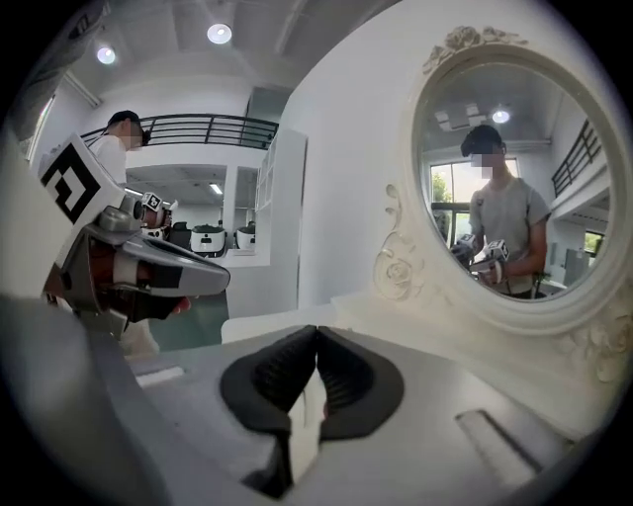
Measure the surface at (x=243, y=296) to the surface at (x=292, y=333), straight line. 115.5 centimeters.
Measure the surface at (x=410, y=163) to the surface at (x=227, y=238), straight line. 307.3 centimeters.
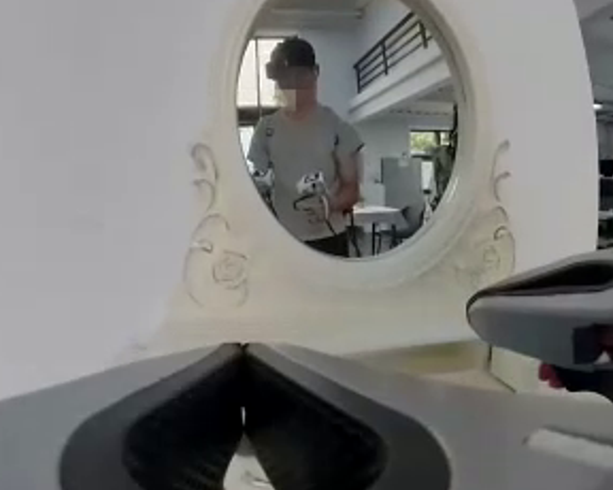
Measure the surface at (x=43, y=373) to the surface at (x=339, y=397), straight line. 91.1 centimeters.
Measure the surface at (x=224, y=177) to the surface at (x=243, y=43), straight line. 24.2 centimeters.
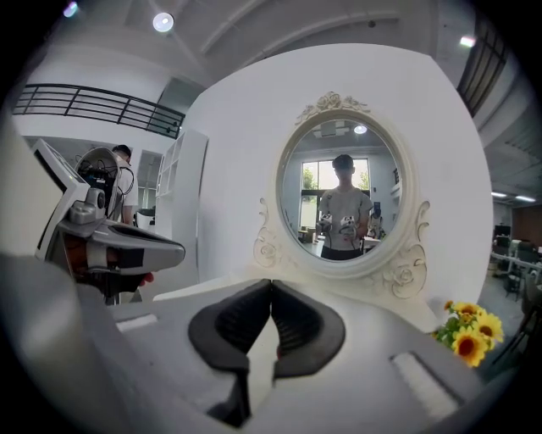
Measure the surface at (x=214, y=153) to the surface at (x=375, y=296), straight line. 138.3 centimeters.
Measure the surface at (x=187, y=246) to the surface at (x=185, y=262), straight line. 16.1 centimeters.
